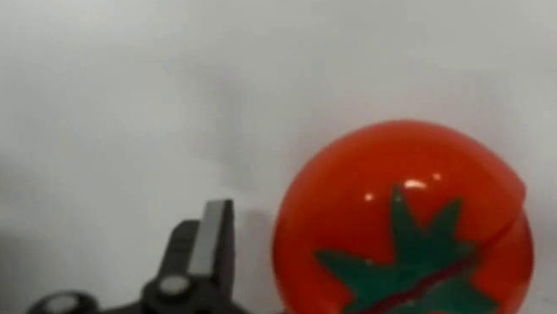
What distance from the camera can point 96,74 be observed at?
6.72 inches

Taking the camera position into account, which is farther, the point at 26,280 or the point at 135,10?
the point at 26,280

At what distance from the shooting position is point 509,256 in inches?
5.54

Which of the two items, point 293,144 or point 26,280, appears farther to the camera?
point 26,280

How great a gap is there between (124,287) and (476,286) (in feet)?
0.327

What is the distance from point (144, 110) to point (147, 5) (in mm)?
28

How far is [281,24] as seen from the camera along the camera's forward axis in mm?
160

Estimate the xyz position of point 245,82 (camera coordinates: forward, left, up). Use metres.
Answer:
(0.165, 0.009, 0.020)

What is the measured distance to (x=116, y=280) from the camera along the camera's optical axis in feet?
0.602

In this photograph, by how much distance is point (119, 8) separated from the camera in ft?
0.544

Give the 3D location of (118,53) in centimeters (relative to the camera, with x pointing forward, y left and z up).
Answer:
(16.9, 4.3, 2.8)

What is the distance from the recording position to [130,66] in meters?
0.169

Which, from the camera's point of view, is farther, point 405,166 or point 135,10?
point 135,10

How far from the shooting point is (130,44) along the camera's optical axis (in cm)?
16.8

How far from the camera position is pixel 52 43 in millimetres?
171

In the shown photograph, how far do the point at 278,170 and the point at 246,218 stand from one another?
17 mm

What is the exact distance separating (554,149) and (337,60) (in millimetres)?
59

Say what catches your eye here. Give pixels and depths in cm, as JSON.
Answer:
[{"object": "tomato", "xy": [403, 229], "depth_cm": 14.0}]
